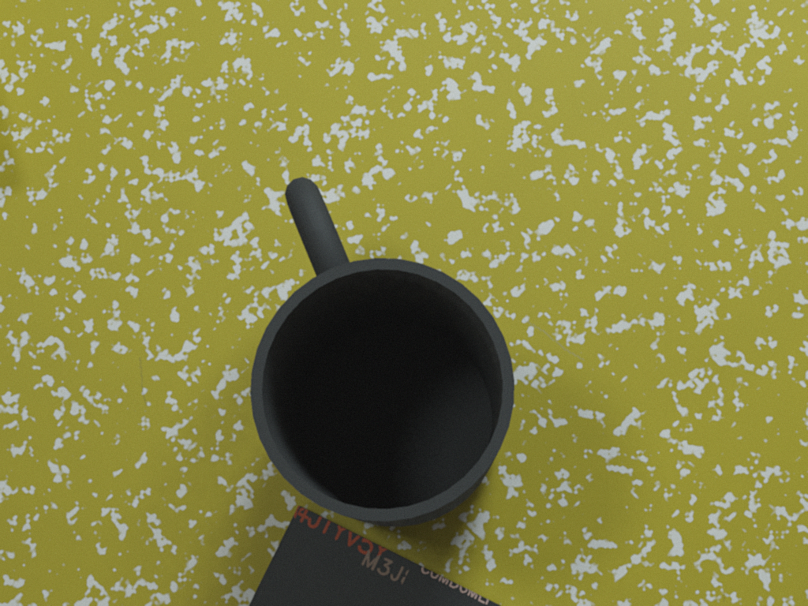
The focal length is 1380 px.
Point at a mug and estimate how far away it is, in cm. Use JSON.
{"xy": [379, 382], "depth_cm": 44.2}
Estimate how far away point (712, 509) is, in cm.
43.6
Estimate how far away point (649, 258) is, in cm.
45.0
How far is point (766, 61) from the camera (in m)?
0.461
